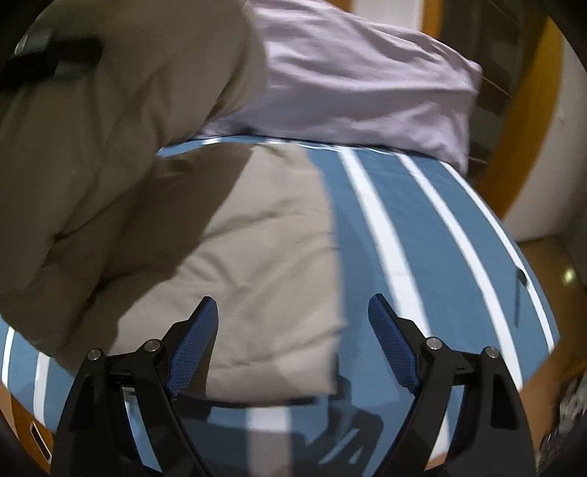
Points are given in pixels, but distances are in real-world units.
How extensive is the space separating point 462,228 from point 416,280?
149mm

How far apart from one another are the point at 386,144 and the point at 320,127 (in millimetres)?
141

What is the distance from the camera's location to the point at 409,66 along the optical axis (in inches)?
12.64

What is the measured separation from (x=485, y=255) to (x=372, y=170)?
0.777ft

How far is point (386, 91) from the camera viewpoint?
0.335 m

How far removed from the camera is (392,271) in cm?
23.2

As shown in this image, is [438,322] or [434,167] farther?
[434,167]

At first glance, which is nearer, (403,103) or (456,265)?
(456,265)

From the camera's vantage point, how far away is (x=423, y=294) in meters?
0.211

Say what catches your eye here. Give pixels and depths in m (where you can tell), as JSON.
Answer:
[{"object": "bedcover", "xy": [433, 235], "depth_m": 0.267}, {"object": "jacket", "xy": [257, 264]}, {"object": "lilac pillow", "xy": [367, 84], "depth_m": 0.328}]

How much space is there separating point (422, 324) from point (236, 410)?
0.186 metres

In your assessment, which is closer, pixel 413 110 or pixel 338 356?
pixel 338 356

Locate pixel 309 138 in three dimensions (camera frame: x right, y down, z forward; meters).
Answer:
(0.031, -0.189, 0.401)

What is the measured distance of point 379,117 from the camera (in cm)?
37.2

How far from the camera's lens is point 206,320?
0.096 meters

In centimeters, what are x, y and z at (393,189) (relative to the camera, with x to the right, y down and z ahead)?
(16.0, -7.8, 32.9)

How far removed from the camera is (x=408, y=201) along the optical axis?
31.0cm

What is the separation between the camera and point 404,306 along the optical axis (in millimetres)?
203
